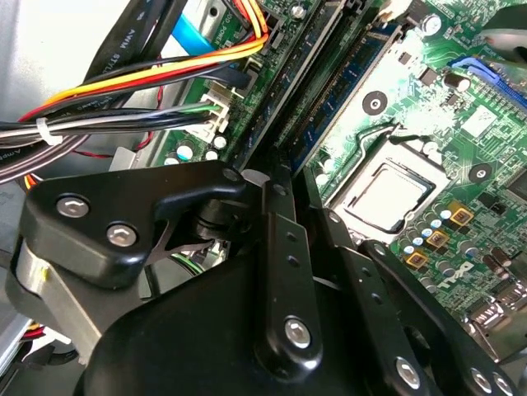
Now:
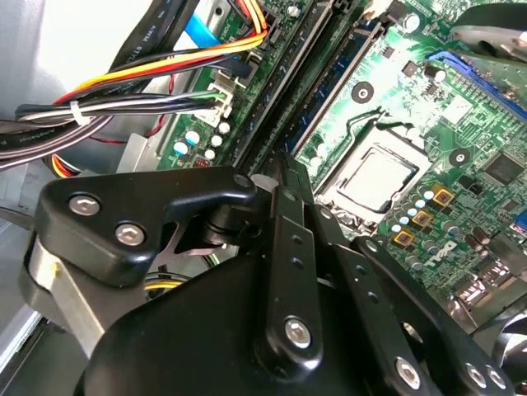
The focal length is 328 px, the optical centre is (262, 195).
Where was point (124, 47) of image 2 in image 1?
[99, 55]
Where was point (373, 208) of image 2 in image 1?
[384, 228]
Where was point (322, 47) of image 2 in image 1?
[330, 52]
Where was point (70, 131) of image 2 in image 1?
[39, 152]
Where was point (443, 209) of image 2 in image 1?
[460, 228]
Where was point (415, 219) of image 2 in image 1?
[430, 239]
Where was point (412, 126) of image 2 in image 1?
[429, 140]
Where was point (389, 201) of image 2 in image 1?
[402, 221]
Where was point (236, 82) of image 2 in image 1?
[233, 92]
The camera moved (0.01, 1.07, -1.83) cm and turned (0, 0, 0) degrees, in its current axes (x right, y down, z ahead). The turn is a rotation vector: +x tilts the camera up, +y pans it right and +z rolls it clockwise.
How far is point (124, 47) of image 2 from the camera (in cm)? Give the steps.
Same point in image 1: (99, 55)
Lens distortion: small
With the camera's turn undone = (99, 55) rotated by (0, 0, 0) degrees = (99, 55)
Parallax in x = 99 - 124 = -25 px
Pixels from centre = 99 - 262 = -163 px
Depth = (focal length · move right - pixels from centre · move ahead) / parallax = (328 · 0.01 - (-163) · (-1.83)) / (-25) = (3.28 - 298.29) / (-25) = -295.01 / (-25) = 11.8 cm
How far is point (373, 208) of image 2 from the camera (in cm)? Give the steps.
Same point in image 1: (384, 228)
Lens distortion: small
With the camera's turn undone = (384, 228) rotated by (0, 0, 0) degrees = (384, 228)
Parallax in y = 228 - 208 = 20 px
Pixels from centre = 228 - 195 = 33 px
Depth = (focal length · move down - pixels from centre · move ahead) / parallax = (328 · 1.07 - 33 · (-1.83)) / 20 = (350.96 - (-60.39)) / 20 = 411.35 / 20 = 20.6 cm
